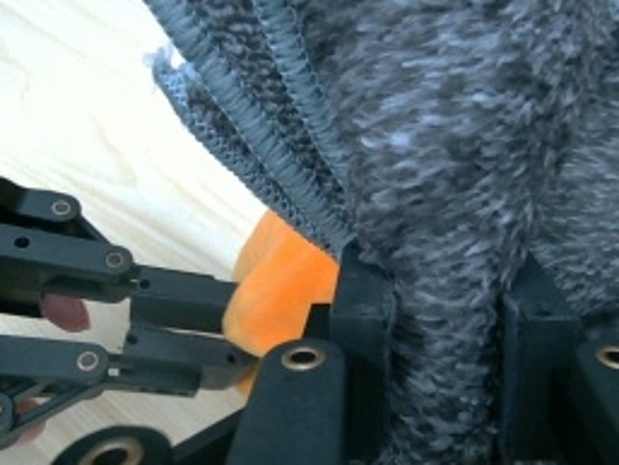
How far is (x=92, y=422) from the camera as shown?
24.2 centimetres

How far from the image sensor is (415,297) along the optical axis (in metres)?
0.08

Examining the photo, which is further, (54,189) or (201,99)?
(54,189)

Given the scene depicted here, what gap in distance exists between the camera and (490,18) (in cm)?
7.0

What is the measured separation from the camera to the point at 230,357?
159mm

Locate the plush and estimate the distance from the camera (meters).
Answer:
(278, 280), 0.143 meters

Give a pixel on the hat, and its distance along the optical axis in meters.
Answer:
(504, 133), 0.072 meters

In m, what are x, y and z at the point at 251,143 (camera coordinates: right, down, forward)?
(-0.009, -0.014, 0.086)

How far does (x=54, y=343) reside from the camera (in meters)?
0.15

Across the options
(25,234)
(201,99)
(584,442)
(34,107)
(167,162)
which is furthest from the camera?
(34,107)

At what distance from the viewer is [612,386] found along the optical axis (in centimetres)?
5.8

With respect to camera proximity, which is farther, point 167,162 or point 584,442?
point 167,162

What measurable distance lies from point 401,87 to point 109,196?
259 millimetres

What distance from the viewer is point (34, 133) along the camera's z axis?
337mm

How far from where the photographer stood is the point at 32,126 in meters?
0.34

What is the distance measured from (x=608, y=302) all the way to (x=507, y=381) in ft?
0.11

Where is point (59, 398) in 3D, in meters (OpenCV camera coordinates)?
(-0.064, 0.044, 0.146)

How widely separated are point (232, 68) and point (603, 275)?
7.4cm
